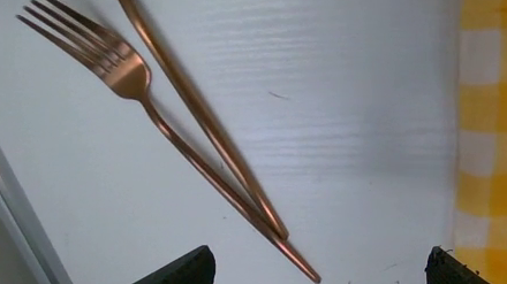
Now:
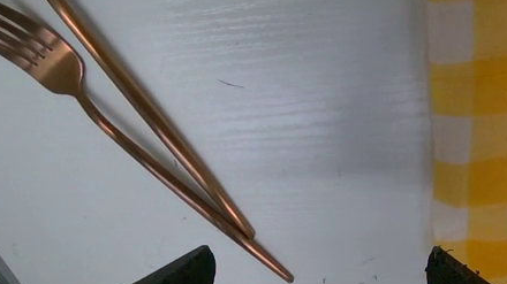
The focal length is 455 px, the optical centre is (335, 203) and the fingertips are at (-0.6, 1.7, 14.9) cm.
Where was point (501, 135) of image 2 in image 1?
out of view
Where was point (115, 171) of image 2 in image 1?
[168, 170]
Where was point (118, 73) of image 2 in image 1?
[180, 81]
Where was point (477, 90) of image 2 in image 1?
[501, 109]
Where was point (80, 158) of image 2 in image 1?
[137, 157]
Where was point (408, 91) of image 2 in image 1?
[438, 109]
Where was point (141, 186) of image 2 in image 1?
[189, 185]
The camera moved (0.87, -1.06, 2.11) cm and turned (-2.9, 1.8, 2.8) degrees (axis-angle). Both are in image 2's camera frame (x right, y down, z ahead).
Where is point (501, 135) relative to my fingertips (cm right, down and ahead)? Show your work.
Same point in image 1: out of view, so can't triangulate
Depth by eye: about 20.2 cm
Right of the camera = (x - centre x) * depth / focal length = (501 - 335) * 20.2 / 455 = 7.4 cm
Down from the camera = (y - centre y) * depth / focal length = (135 - 203) * 20.2 / 455 = -3.0 cm
From the fingertips = (right, down, depth) - fingertips = (7.4, -3.0, 20.2) - (-0.6, 1.7, 14.9) = (8.0, -4.7, 5.3) cm
Between the fingers? no
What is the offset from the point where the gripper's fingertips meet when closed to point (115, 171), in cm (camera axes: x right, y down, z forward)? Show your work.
Same point in image 1: (168, 170)
Lens distortion: small
Corrected for the turn = (168, 170) rotated by (2.9, -1.8, -2.8) degrees = (149, 155)
Shift in x = 149 - 115 = 34 px
Pixels from centre = 149 - 335 = -186 px
Depth = (focal length * move right - pixels from centre * move ahead) / shift = (455 * 0.87 - (-186) * 2.11) / 34 = (395.85 - (-392.46)) / 34 = 788.31 / 34 = 23.2 cm
Right of the camera = (x - centre x) * depth / focal length = (115 - 335) * 23.2 / 455 = -11.2 cm
Down from the camera = (y - centre y) * depth / focal length = (171 - 203) * 23.2 / 455 = -1.6 cm
From the fingertips = (right, down, depth) - fingertips = (-11.2, -1.6, 23.2) - (-0.6, 1.7, 14.9) = (-10.6, -3.3, 8.3) cm
Between the fingers? no
